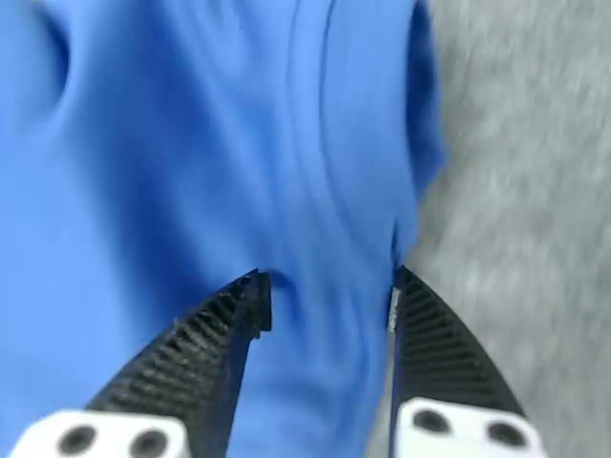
Looking at this photo, what's the depth of the spot at pixel (165, 121)?
Options: 25.5 cm | 12.9 cm | 50.5 cm
Answer: 12.9 cm
Let me know the depth of the spot at pixel (554, 219).
Options: 4.9 cm | 11.9 cm | 3.1 cm | 7.6 cm
Answer: 11.9 cm
The spot at pixel (463, 383) is less than 4 cm from camera, true?
Options: Yes | No
Answer: No
how far away is the spot at pixel (554, 219) from the spot at pixel (431, 215)
Options: 0.8 cm | 1.7 cm | 3.3 cm | 6.5 cm
Answer: 3.3 cm
